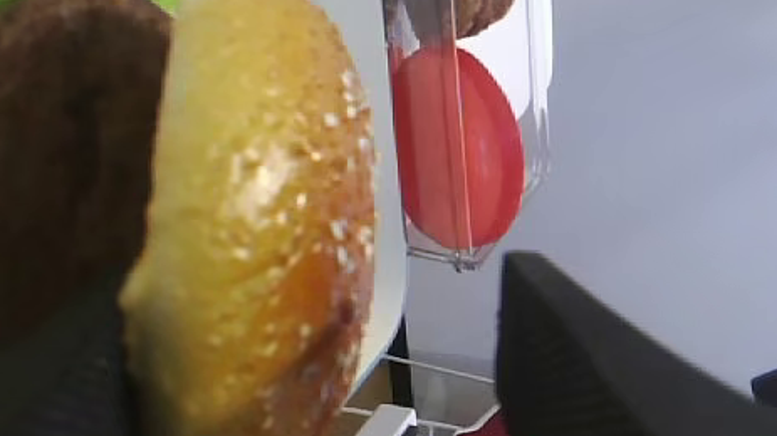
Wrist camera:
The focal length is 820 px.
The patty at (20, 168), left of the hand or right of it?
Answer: left
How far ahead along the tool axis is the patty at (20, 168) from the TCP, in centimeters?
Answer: 2.2
